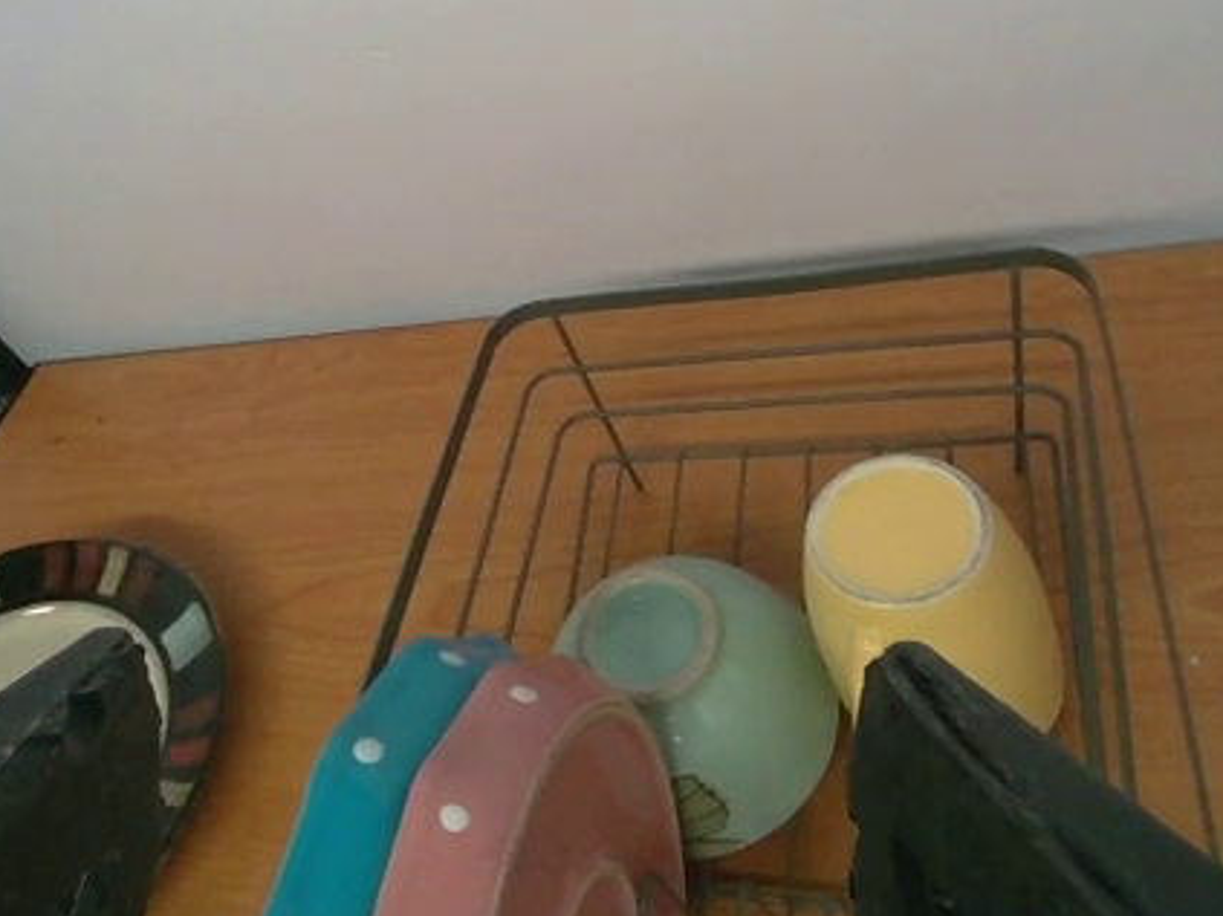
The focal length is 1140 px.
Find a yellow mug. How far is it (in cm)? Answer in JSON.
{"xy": [915, 556], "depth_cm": 35.0}
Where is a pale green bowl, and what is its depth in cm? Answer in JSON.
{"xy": [689, 637], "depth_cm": 41.1}
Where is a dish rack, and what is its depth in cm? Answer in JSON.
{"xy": [651, 420], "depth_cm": 59.6}
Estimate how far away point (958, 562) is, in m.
0.342
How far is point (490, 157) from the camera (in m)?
0.624
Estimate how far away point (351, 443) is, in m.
0.675
